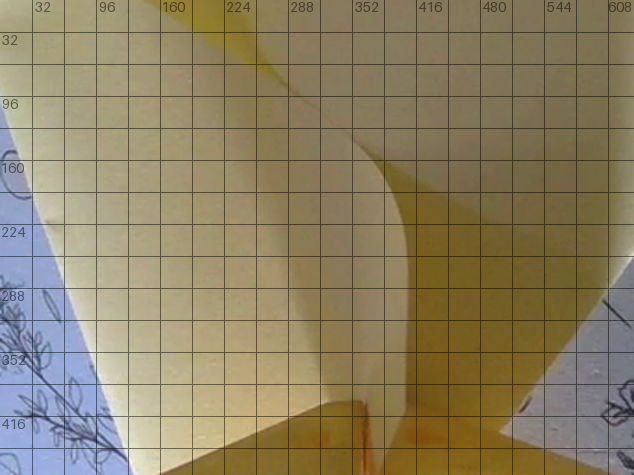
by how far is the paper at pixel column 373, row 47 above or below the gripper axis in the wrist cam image In the wrist view, the vertical jog that puts the tool tip in line with the paper at pixel column 373, row 47 is 4.8 cm up.
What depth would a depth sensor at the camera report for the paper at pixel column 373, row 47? The depth of the paper at pixel column 373, row 47 is 8.3 cm.
